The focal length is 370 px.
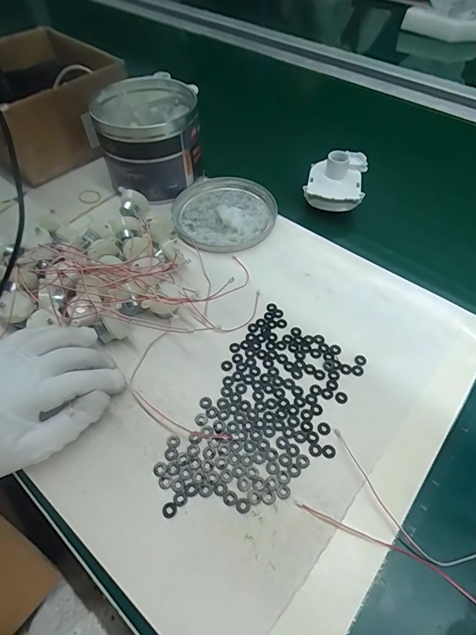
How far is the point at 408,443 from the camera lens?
30.9 cm

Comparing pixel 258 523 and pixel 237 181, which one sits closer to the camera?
pixel 258 523

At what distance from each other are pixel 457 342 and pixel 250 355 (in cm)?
20.5

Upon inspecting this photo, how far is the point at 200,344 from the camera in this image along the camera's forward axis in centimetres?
36.9

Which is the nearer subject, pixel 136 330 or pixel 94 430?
pixel 94 430

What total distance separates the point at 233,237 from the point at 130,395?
8.86 inches

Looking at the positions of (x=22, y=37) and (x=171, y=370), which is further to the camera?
(x=22, y=37)

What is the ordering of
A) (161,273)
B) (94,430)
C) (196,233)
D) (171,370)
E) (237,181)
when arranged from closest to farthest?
1. (94,430)
2. (171,370)
3. (161,273)
4. (196,233)
5. (237,181)

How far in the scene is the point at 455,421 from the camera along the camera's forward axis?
12.50 inches

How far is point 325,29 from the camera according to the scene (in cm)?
132.5

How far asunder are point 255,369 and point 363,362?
0.10 m

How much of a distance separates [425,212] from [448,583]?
76.9 cm

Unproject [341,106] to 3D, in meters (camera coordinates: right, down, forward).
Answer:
(0.230, -0.467, 0.832)

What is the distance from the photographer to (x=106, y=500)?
11.14 inches

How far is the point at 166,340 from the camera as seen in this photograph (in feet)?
1.21

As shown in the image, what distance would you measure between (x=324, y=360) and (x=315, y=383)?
1.03 inches

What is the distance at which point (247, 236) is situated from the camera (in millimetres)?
454

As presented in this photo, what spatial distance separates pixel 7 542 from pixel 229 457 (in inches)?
9.46

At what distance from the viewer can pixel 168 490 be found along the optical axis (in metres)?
0.29

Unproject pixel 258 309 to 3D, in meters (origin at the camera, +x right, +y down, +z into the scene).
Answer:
(0.021, -0.008, 0.387)

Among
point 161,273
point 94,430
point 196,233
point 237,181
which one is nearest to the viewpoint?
point 94,430

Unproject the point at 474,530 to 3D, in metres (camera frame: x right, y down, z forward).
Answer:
(0.170, 0.153, 0.270)

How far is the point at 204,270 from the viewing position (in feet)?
1.40
